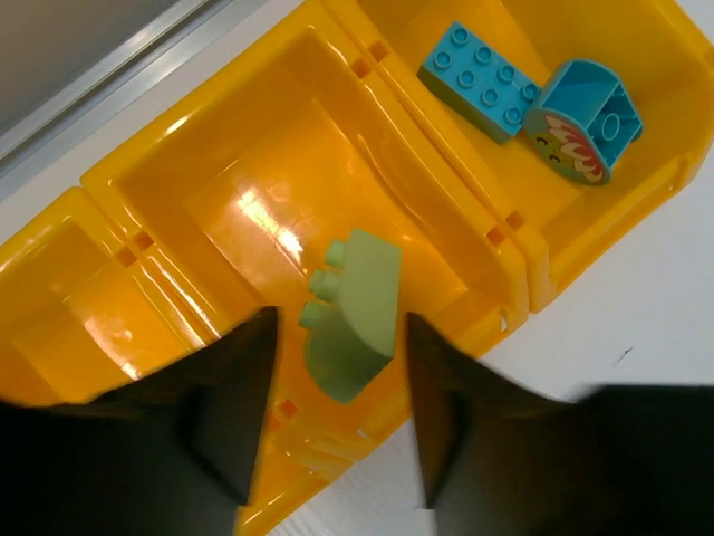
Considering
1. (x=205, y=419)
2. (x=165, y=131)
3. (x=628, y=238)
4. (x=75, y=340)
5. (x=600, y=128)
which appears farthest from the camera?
(x=628, y=238)

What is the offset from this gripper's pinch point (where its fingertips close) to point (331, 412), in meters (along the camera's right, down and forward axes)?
(-0.006, 0.051, 0.063)

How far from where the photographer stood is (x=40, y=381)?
23.9 centimetres

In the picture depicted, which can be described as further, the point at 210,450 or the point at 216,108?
the point at 216,108

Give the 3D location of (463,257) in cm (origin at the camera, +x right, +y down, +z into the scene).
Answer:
(5.4, -0.7, 22.2)

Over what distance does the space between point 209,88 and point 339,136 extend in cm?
9.1

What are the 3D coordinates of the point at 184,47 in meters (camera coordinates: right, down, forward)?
(-0.100, -0.131, 0.252)

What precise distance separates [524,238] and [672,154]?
11.3cm

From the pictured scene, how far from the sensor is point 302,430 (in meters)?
0.179

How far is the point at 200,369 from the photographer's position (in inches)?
3.61

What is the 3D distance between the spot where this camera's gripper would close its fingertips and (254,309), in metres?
0.106

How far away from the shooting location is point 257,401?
12.2cm

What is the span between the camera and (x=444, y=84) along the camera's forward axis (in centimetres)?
23.7

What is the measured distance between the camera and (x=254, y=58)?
0.175 meters

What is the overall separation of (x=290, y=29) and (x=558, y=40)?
15.4cm

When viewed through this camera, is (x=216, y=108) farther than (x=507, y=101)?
No

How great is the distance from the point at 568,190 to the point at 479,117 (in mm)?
71

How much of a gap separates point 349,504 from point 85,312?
19.0 cm

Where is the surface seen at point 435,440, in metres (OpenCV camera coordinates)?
(0.016, 0.035, 0.090)

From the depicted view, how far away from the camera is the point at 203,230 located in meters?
0.247

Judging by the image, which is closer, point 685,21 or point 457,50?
point 685,21

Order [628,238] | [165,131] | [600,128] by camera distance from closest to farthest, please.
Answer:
[165,131] → [600,128] → [628,238]

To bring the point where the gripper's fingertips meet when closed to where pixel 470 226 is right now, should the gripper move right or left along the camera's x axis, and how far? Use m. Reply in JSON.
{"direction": "right", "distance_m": 0.054}

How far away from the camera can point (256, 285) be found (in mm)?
250

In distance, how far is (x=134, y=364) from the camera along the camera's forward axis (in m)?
0.248

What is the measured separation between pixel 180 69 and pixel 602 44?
0.227m

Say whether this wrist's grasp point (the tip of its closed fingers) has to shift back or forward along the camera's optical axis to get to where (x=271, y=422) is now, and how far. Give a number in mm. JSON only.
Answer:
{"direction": "forward", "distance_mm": 29}
